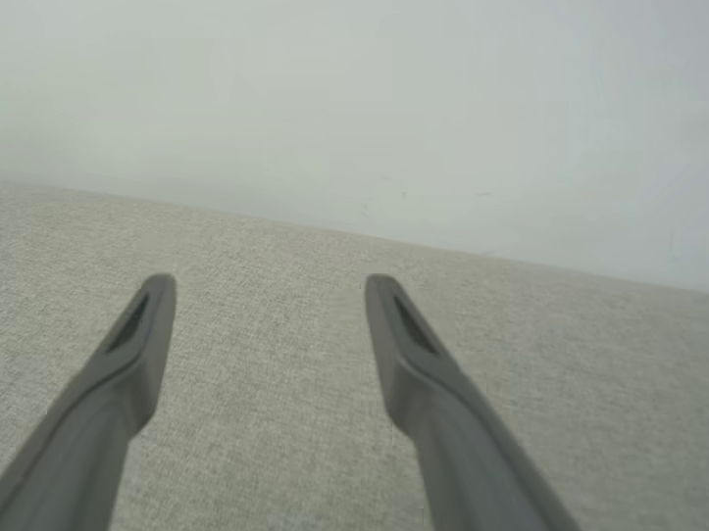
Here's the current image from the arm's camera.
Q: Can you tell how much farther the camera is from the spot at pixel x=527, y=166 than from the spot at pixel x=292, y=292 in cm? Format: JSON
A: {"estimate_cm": 19.6}
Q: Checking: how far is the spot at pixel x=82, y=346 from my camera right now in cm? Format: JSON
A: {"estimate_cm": 21.1}
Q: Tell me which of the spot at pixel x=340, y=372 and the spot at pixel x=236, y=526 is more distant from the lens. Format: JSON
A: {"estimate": "spot at pixel x=340, y=372"}
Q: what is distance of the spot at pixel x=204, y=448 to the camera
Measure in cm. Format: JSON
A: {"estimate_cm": 17.8}
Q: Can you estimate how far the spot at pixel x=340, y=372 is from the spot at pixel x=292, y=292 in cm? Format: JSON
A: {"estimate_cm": 6.6}
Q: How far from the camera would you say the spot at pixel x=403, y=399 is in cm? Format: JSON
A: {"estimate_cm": 8.6}
